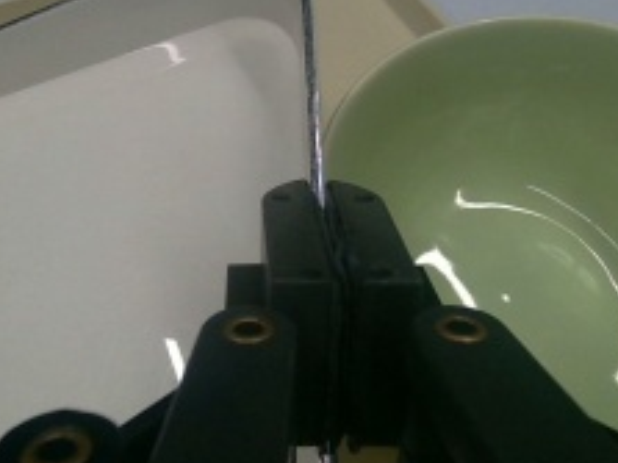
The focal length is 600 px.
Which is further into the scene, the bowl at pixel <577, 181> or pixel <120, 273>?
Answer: the bowl at pixel <577, 181>
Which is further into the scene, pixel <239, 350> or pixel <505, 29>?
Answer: pixel <505, 29>
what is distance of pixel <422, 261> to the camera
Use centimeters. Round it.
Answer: 20 centimeters
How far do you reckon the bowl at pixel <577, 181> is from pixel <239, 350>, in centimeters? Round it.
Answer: 17 centimeters
